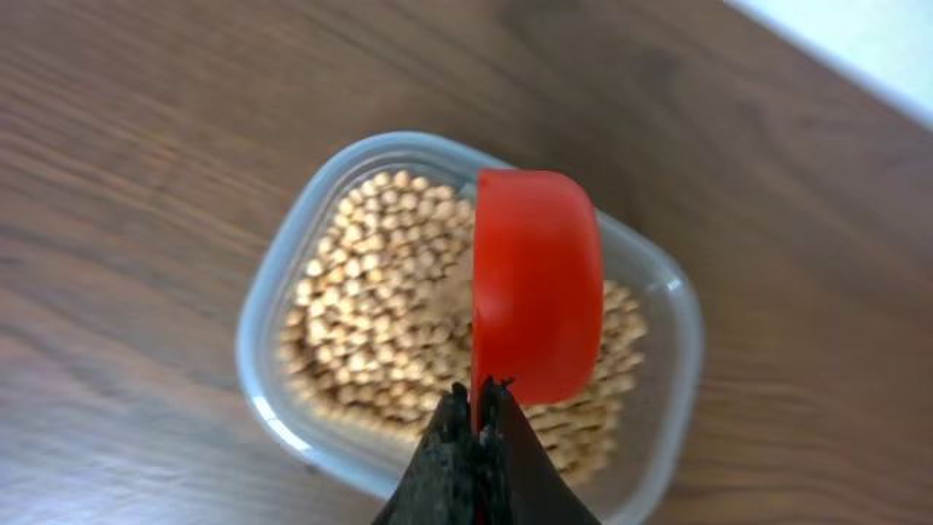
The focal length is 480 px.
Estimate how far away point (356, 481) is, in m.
0.15
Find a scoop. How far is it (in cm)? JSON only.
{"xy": [535, 242], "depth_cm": 10.5}
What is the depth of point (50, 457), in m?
0.18
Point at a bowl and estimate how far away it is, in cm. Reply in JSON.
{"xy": [360, 457], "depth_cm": 15.0}
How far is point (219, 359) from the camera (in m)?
0.20
